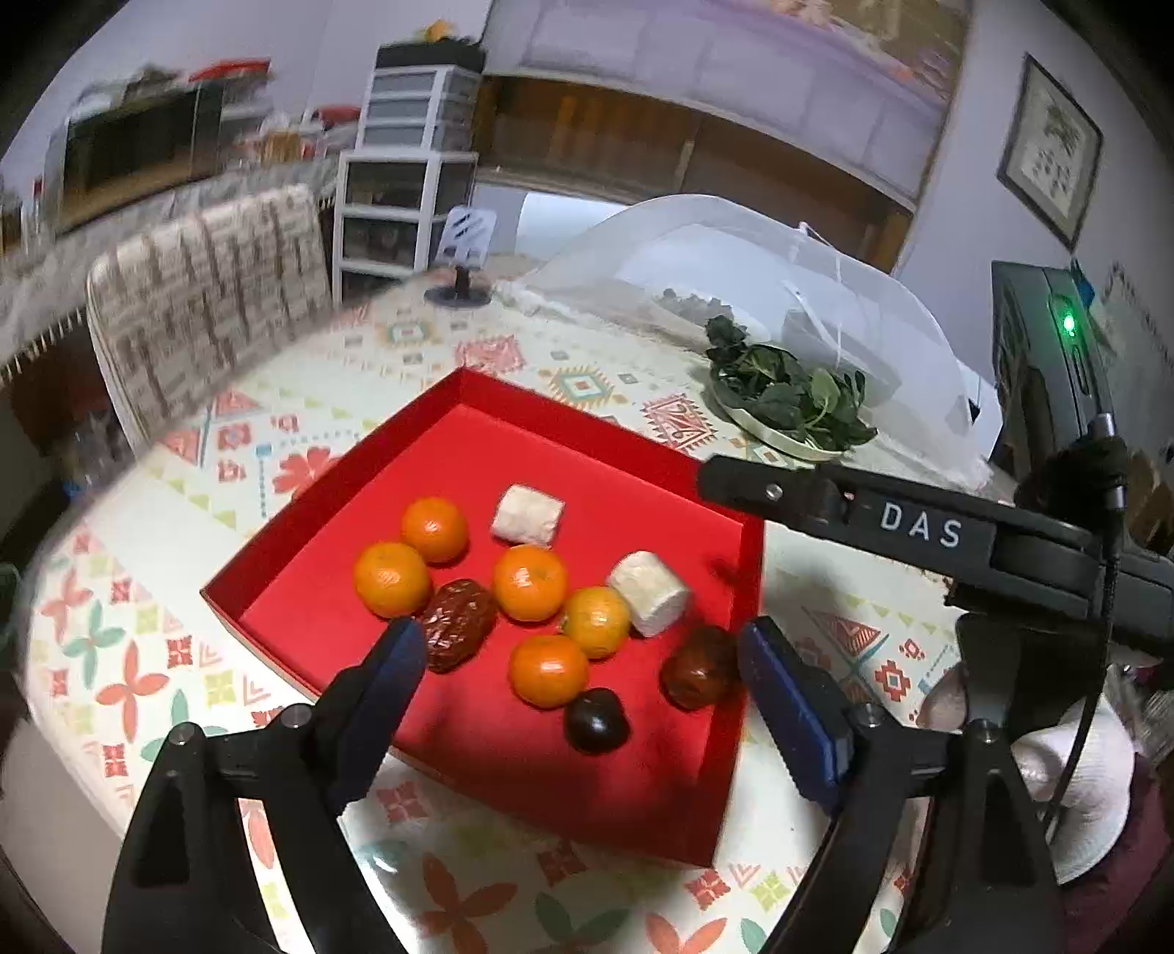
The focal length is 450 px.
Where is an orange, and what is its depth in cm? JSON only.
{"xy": [549, 670], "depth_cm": 16.8}
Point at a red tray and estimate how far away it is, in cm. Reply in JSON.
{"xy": [588, 456], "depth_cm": 31.4}
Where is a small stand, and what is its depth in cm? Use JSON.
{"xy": [458, 243], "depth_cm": 43.5}
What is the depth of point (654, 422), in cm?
37.9
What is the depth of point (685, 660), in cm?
18.9
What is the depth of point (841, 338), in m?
0.54
